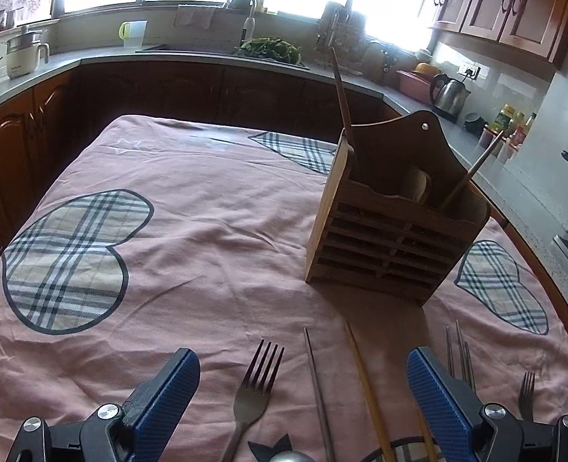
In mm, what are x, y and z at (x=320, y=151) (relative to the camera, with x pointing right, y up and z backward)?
(69, 155, -569)

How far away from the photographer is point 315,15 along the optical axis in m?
1.489

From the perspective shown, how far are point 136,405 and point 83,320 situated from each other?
0.176m

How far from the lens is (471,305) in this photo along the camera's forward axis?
321 millimetres

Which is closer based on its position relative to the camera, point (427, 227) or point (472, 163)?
point (427, 227)

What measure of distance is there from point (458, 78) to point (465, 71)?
7.1cm

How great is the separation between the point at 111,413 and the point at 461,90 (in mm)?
1658

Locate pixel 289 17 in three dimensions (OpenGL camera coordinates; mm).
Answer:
(14, 1247, -1431)

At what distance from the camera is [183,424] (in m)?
0.162

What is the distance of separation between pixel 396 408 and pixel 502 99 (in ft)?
5.075

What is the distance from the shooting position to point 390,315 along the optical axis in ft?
0.926

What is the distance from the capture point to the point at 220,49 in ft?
4.833

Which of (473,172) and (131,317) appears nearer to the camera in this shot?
(131,317)

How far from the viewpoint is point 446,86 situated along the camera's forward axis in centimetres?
124.3

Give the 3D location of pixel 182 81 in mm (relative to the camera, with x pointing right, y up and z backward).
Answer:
(-443, 661, -1157)

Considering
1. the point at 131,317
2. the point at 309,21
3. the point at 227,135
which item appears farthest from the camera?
the point at 309,21

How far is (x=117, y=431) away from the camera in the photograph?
0.059 m

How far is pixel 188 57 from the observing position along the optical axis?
1.085m

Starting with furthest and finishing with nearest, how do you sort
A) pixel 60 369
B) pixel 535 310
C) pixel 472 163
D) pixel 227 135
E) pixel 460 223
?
pixel 472 163
pixel 227 135
pixel 535 310
pixel 460 223
pixel 60 369

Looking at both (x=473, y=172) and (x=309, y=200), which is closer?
(x=473, y=172)

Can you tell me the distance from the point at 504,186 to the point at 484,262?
0.403m

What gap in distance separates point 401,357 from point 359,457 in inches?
4.13

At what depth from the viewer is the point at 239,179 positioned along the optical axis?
417 millimetres
